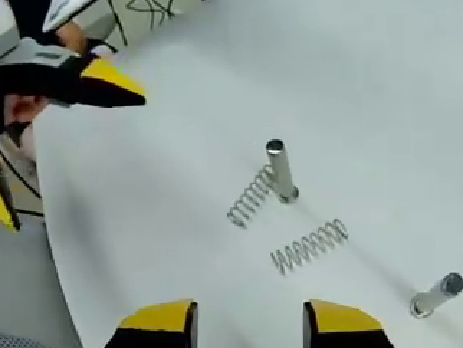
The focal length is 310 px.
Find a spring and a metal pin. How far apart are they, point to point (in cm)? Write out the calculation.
Spring: at (331, 235), depth ≈ 20.0 cm
Metal pin: at (282, 184), depth ≈ 21.1 cm
Offset across the image ≈ 4.8 cm
Depth offset = 21.1 - 20.0 = 1.1 cm
Straight-line distance = √(offset across the image² + depth offset²) = √(4.8² + 1.1²) = 4.9 cm
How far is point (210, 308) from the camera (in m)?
0.19
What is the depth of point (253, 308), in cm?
18.4
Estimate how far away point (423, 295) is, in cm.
14.5
